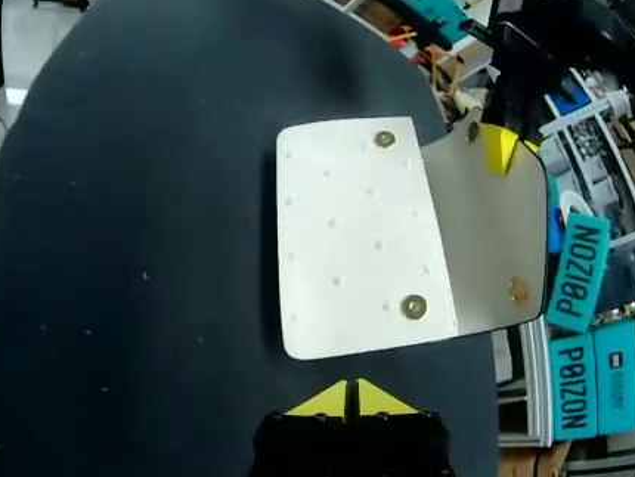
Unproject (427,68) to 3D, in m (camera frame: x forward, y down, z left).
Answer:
(2.951, -1.917, -1.154)

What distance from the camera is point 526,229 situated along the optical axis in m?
0.187

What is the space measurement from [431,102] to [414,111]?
0.135m

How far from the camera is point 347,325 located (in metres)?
0.213

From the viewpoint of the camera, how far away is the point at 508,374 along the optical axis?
103.3cm

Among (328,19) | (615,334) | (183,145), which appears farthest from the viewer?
(615,334)

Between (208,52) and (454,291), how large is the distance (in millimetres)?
373

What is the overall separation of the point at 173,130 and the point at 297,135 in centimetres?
11.7

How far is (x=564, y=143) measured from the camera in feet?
6.677

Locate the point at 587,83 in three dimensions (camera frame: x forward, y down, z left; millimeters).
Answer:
(1870, -1593, -2485)

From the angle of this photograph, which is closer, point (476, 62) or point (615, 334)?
point (615, 334)

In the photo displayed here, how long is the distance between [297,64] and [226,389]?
41.1cm

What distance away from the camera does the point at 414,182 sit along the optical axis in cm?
24.6

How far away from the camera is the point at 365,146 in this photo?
264 mm

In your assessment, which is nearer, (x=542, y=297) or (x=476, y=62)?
(x=542, y=297)

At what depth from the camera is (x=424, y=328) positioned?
0.664 feet

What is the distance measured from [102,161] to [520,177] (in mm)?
327

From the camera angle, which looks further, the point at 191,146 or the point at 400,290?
the point at 191,146

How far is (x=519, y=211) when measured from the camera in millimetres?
194

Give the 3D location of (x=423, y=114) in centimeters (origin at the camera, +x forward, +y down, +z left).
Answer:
(59.8, -26.7, -21.5)

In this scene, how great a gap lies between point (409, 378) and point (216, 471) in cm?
23.9

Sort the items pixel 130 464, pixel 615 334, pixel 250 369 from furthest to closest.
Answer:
1. pixel 615 334
2. pixel 250 369
3. pixel 130 464

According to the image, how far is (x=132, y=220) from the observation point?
0.700ft
